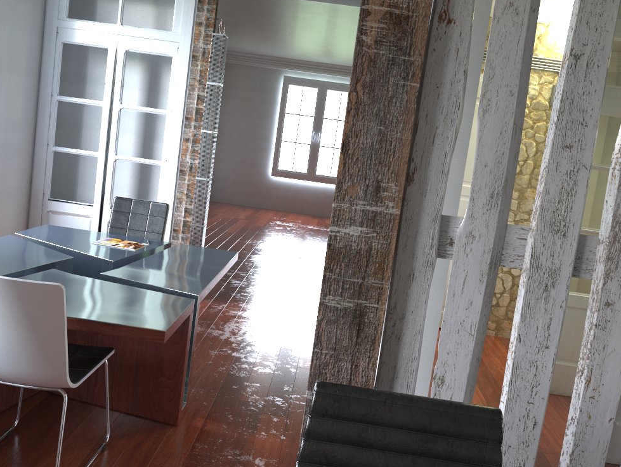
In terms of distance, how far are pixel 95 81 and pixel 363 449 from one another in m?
4.66

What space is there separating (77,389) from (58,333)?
3.66ft

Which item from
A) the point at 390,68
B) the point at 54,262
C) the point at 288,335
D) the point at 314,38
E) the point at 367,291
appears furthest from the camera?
the point at 314,38

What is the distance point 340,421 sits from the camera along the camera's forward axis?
1256 millimetres

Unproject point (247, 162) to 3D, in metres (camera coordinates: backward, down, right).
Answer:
(-11.26, -1.43, -1.27)

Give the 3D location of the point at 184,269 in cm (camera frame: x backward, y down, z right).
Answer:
(-344, 22, -76)

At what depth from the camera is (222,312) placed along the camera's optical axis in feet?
15.7

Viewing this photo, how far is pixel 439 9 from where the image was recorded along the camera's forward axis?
1418 millimetres

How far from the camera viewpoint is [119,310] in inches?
102

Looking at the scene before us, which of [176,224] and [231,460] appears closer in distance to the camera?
[231,460]

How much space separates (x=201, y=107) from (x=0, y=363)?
2921mm

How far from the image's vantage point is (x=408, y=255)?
1.53 metres

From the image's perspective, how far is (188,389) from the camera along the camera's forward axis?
3.07 m

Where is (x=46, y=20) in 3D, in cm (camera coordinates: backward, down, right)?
(-458, -177, -220)

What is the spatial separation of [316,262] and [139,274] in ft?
13.5

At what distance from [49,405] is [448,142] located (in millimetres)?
2556

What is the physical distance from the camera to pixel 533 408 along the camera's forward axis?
5.19ft

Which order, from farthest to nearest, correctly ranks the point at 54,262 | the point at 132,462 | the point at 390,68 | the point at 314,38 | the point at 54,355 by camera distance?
the point at 314,38, the point at 54,262, the point at 132,462, the point at 54,355, the point at 390,68

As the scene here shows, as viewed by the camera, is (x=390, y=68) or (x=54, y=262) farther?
(x=54, y=262)

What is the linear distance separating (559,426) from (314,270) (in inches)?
140

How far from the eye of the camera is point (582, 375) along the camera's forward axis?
156cm

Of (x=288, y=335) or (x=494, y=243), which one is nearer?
(x=494, y=243)

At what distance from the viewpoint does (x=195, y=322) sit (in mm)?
3001
